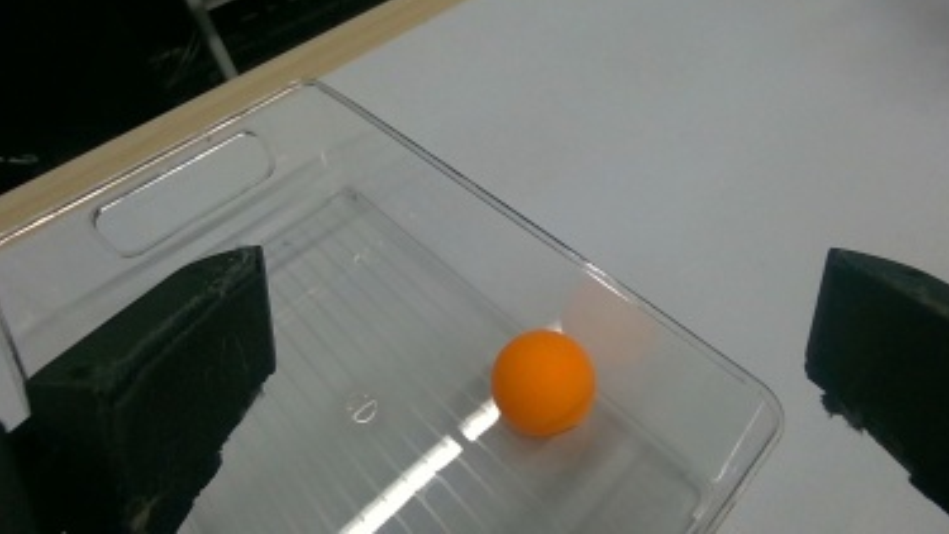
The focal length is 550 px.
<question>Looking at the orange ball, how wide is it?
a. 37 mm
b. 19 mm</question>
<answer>a</answer>
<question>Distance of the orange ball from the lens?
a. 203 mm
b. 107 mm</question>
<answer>a</answer>
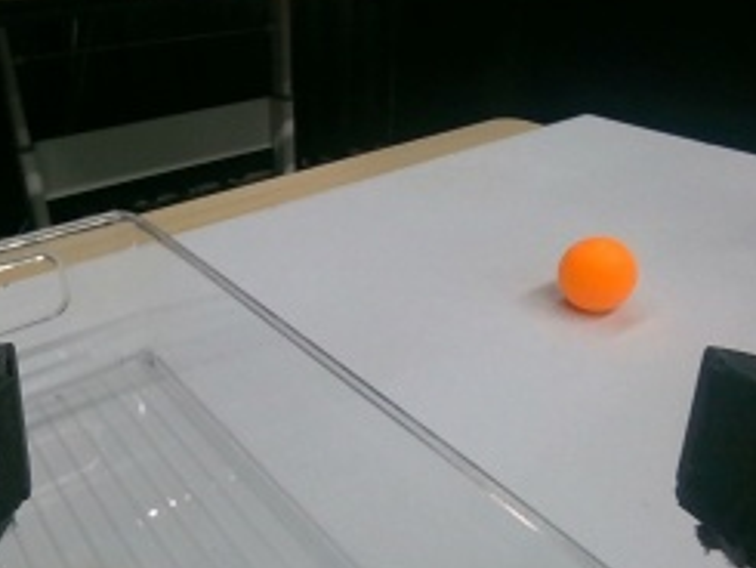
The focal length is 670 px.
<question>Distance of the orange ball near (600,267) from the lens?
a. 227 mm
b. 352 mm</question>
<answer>b</answer>
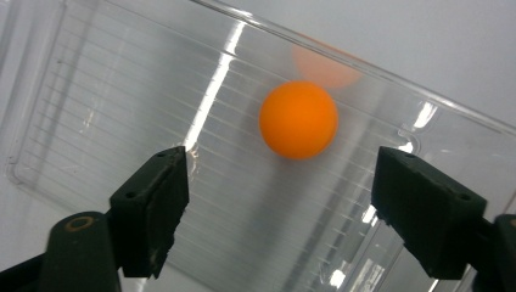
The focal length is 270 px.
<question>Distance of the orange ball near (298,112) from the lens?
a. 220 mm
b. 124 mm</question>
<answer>b</answer>
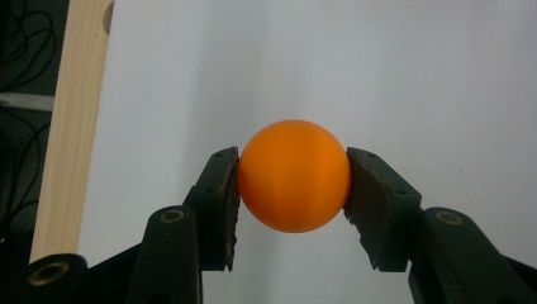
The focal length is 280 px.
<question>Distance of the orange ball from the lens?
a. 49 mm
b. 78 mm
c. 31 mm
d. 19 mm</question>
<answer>b</answer>
